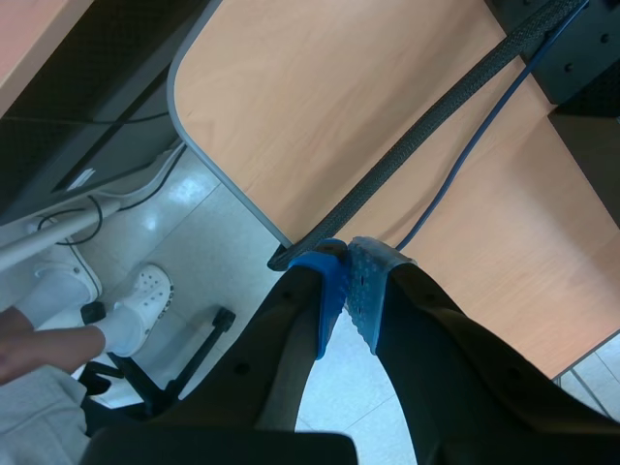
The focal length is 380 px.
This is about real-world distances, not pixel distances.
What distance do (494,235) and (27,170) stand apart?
0.543 metres

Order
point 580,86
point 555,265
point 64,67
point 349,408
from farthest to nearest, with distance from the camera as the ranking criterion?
point 349,408
point 64,67
point 555,265
point 580,86

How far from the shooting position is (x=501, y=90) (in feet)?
0.976

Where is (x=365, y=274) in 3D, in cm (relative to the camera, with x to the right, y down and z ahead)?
(1.6, 1.0, 11.8)

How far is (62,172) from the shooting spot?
55.2 centimetres

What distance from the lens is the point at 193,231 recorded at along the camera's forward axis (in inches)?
42.71

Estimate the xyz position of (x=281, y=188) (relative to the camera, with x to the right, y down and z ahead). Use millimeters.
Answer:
(-27, -44, 324)

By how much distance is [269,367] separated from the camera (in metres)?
0.069

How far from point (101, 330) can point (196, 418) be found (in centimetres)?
99.6

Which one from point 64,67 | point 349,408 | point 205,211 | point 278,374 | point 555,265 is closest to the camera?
point 278,374

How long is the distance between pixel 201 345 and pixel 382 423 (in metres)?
0.679

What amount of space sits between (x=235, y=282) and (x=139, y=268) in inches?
11.31

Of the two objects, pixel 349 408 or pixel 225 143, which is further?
pixel 349 408

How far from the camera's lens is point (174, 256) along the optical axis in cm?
110.9

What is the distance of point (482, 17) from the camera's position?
0.283 meters

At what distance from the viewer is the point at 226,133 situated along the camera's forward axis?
0.309 meters

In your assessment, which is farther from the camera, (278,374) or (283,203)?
(283,203)

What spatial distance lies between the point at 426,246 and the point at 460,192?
55 mm

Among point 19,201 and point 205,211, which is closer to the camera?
point 19,201

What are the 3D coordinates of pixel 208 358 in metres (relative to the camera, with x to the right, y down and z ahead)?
(-0.336, 0.382, 1.225)

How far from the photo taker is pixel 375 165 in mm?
293

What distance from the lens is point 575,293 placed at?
1.171ft

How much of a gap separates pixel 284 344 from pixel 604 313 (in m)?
0.410
